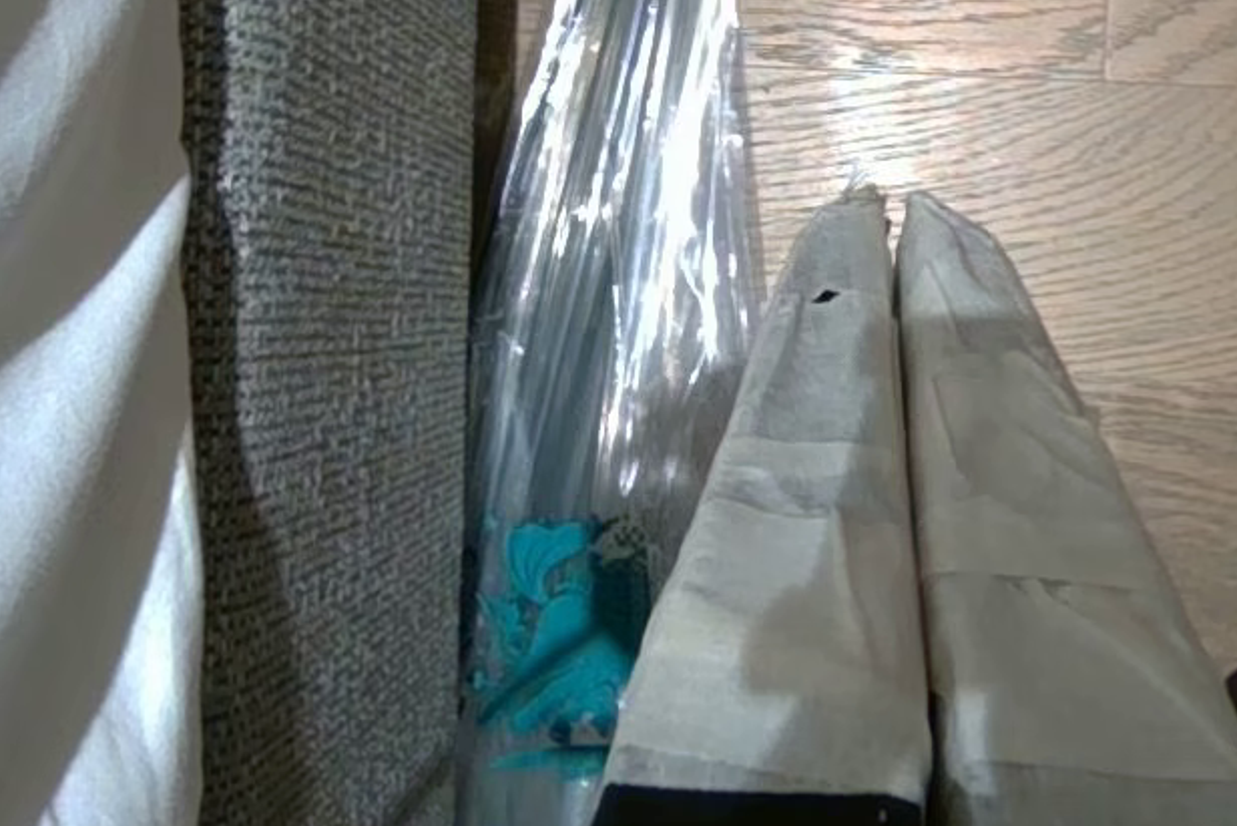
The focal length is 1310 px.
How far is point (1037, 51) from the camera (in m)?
0.588
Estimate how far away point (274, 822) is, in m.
0.307
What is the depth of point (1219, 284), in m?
0.586
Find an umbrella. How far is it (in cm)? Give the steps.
Pixel: (615, 282)
Endpoints: (495, 230), (751, 270)
Apparent span = sqrt((751 - 495)^2 + (270 - 230)^2) = 259 px
Physical span ≈ 10.9 cm
Depth = focal length * physical span / apparent span = 1310 * 10.9 / 259 = 55.1 cm
